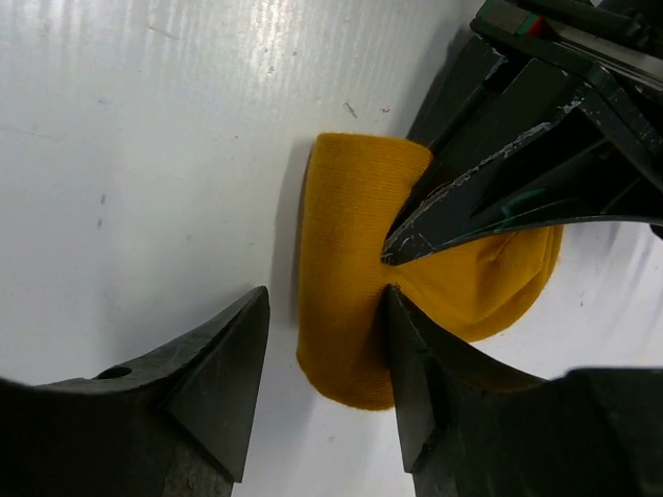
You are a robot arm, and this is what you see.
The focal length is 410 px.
**Quick one: the surface at (606, 404) or the surface at (558, 21), which is farther out from the camera?
A. the surface at (606, 404)
B. the surface at (558, 21)**
B

**Which sits in front relative to the camera, the table at (154, 155) or the surface at (508, 421)?
A. the surface at (508, 421)
B. the table at (154, 155)**
A

**Identify the one closer to the camera: the surface at (595, 122) or the surface at (88, 246).
A. the surface at (88, 246)
B. the surface at (595, 122)**
B

**How distant is the table at (154, 155) from the surface at (508, 421)?
A. 267 mm
B. 125 mm**
B

**What's the z-distance of the surface at (66, 143) from the camera?
A. 385 mm
B. 686 mm
C. 121 mm
D. 216 mm**
C

**Straight-line distance, the surface at (377, 334) to the surface at (606, 404)?
A. 115 mm
B. 195 mm**
A

